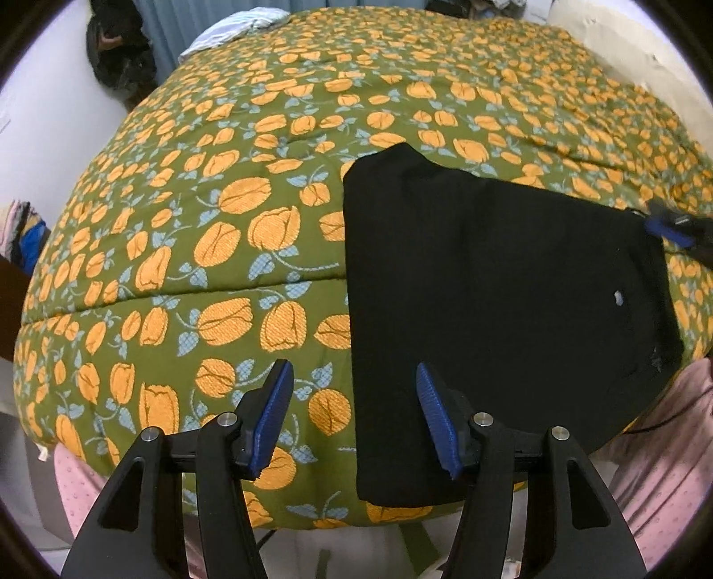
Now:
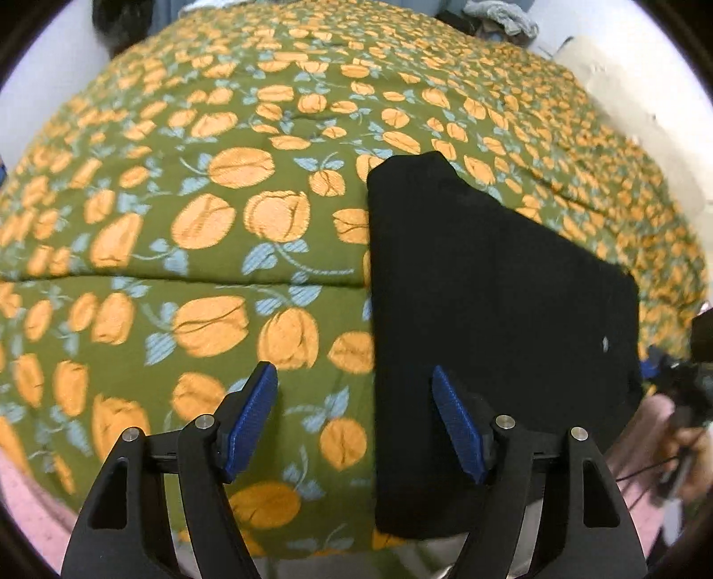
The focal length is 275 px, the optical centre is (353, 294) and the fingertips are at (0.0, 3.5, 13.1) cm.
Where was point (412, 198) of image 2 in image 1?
[380, 191]
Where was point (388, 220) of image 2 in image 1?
[360, 215]
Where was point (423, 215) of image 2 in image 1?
[389, 204]
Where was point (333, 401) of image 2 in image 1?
[318, 374]
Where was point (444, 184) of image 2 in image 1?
[410, 172]
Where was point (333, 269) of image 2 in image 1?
[320, 265]
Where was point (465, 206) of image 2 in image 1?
[432, 189]
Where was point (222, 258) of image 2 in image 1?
[232, 271]
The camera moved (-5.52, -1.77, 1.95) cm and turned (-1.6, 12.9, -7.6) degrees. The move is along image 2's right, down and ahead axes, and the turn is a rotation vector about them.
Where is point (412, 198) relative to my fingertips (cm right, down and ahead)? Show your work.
Match in image 1: (380, 191)
Lens distortion: small
Corrected for the turn = (380, 191) rotated by (1.6, -12.9, 7.6) degrees = (332, 183)
Parallax in x = 332 - 412 = -80 px
Pixels from centre = 332 - 353 = -21 px
Depth = (focal length * move right - pixels from centre * move ahead) / parallax = (275 * (-5.52) - (-21) * 1.95) / (-80) = (-1518 - (-40.95)) / (-80) = -1477.05 / (-80) = 18.5 cm
Right of the camera ~ 4.2 cm
Down from the camera ~ -6.8 cm
From the fingertips = (right, down, depth) - fingertips = (4.2, -6.8, 18.5) - (0.0, 3.5, 13.1) = (4.2, -10.3, 5.4) cm
Would the fingertips close on that exact spot? no
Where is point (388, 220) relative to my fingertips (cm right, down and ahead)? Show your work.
Match in image 1: (360, 215)
Lens distortion: small
Corrected for the turn = (360, 215) rotated by (1.6, -12.9, 7.6) degrees = (309, 203)
Parallax in x = 309 - 388 = -79 px
Pixels from centre = 309 - 353 = -44 px
Depth = (focal length * move right - pixels from centre * move ahead) / parallax = (275 * (-5.52) - (-44) * 1.95) / (-79) = (-1518 - (-85.8)) / (-79) = -1432.2 / (-79) = 18.1 cm
Right of the camera ~ 2.4 cm
Down from the camera ~ -5.0 cm
From the fingertips = (right, down, depth) - fingertips = (2.4, -5.0, 18.1) - (0.0, 3.5, 13.1) = (2.4, -8.5, 5.0) cm
Would the fingertips close on that exact spot? no
